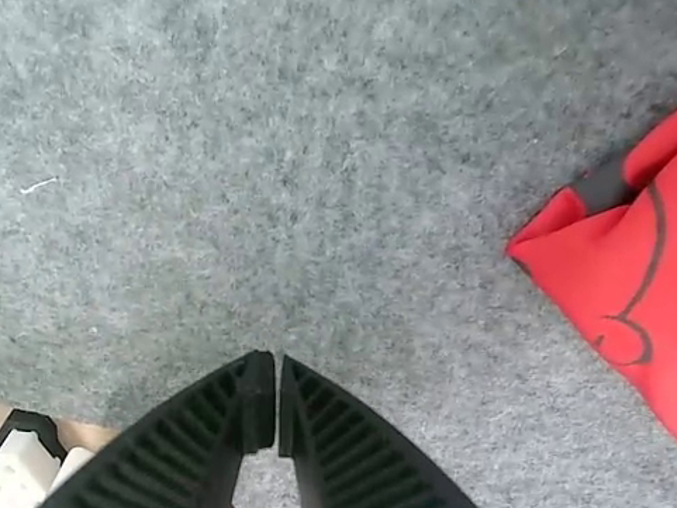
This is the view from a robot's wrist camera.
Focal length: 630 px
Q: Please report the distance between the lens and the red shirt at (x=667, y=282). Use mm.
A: About 183mm.
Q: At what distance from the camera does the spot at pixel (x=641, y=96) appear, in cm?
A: About 19cm.
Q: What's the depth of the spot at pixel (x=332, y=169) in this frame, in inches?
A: About 8in.
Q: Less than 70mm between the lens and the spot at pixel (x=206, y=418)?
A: No.
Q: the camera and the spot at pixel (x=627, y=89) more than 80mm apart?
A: Yes.
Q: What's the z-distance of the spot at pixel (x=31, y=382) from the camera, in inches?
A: About 9in.
